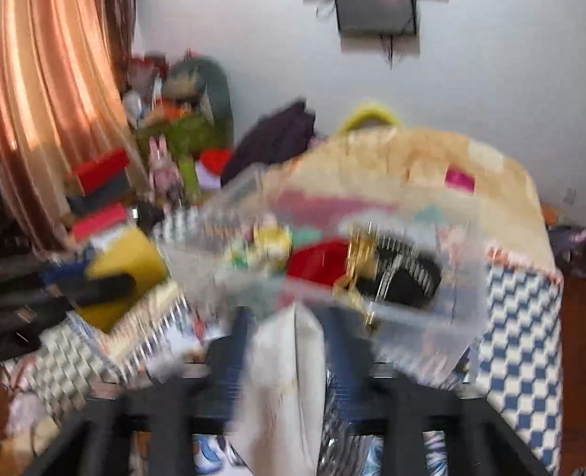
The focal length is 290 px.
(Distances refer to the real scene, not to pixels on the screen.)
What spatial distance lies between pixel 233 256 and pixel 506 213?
0.643m

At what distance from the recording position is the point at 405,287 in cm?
20.7

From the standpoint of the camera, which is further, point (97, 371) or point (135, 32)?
point (135, 32)

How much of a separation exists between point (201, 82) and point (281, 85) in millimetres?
497

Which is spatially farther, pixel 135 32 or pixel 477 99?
pixel 135 32

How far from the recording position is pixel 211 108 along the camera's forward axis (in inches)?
63.42

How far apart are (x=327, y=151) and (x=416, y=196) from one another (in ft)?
2.074

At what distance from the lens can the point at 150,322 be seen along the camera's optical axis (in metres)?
0.271

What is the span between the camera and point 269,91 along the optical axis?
161.1 cm

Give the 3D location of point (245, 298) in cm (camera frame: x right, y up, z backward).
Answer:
(-3.8, -4.8, -22.6)

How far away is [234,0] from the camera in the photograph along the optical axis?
130.2 centimetres

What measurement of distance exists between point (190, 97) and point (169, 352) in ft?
5.866

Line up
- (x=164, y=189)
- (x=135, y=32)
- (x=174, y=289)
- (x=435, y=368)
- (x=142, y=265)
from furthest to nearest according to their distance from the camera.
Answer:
(x=135, y=32), (x=164, y=189), (x=174, y=289), (x=435, y=368), (x=142, y=265)

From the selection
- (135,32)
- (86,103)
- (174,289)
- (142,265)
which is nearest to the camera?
(142,265)

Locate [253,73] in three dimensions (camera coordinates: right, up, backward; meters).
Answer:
(-0.237, 1.015, -1.574)

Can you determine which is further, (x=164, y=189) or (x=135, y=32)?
(x=135, y=32)

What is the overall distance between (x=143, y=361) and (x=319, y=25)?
5.443 feet

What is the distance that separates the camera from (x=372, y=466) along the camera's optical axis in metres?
0.142

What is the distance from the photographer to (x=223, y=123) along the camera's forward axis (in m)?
1.758

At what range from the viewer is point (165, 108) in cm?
143.4

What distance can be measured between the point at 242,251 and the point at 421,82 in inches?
57.12

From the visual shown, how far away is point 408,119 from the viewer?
1391mm

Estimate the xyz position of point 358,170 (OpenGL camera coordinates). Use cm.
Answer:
(18.1, 18.5, -77.2)
